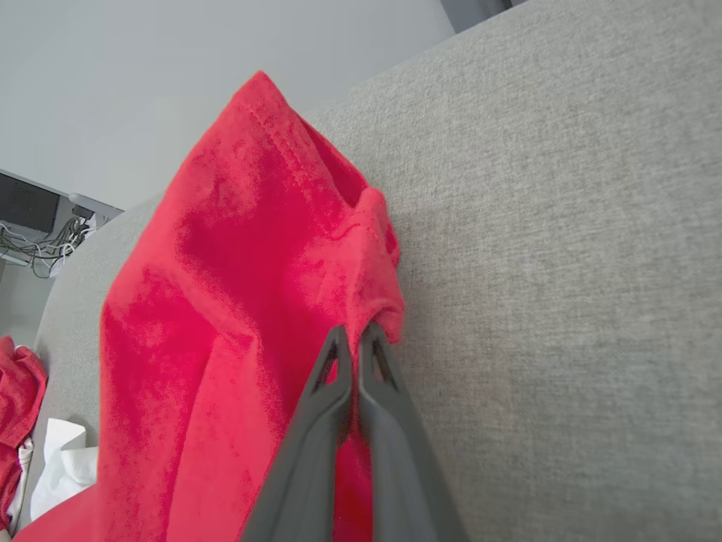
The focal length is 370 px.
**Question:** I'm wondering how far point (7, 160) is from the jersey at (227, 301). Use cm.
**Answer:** 102.0cm.

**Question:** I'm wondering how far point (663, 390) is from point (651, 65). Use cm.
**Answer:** 10.5cm.

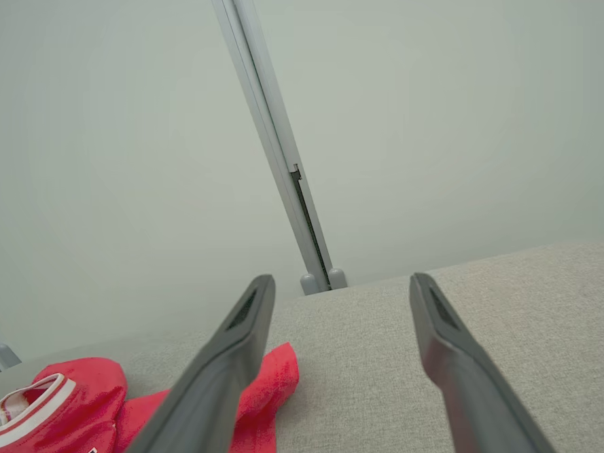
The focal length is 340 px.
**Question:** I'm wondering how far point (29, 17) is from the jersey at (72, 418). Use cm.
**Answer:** 76.6cm.

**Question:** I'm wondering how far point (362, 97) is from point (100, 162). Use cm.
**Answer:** 57.8cm.

